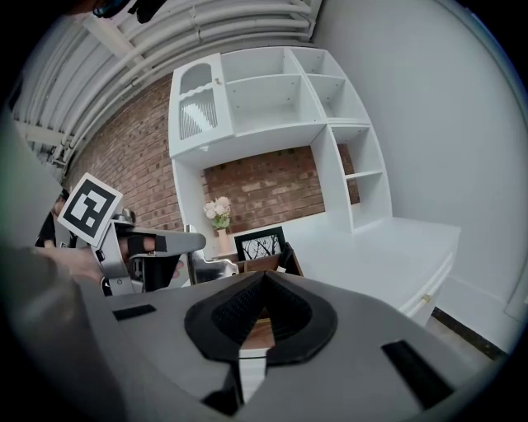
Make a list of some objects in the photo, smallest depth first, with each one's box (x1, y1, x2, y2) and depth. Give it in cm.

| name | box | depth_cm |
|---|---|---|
| wooden box | [238, 252, 303, 276] | 23.6 |
| black picture frame | [234, 227, 285, 261] | 27.3 |
| white flower bouquet | [204, 196, 230, 230] | 54.7 |
| pink flower vase | [217, 229, 231, 255] | 64.4 |

